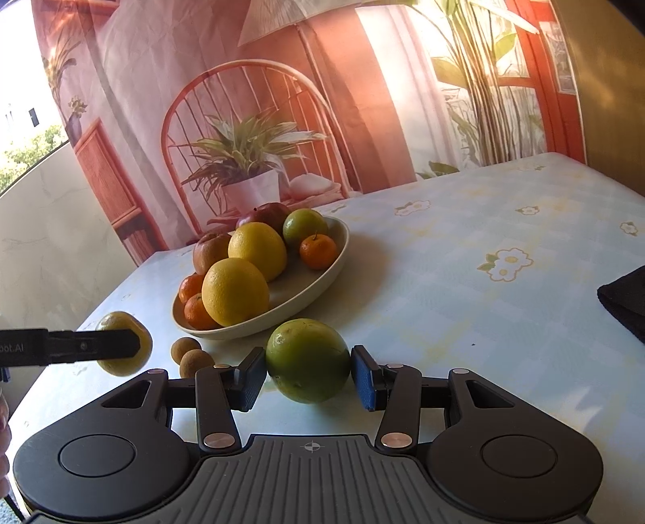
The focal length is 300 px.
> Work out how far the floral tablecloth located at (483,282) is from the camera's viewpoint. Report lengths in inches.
Approximately 7.4 inches.
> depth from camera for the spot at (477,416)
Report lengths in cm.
5.9 centimeters or so.
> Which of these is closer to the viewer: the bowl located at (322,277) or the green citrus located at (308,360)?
It looks like the green citrus is nearer.
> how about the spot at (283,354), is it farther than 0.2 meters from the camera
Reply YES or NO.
NO
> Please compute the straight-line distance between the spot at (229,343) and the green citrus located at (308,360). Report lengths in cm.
My estimate is 14.0 centimeters.
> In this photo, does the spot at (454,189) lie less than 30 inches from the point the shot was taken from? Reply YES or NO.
YES
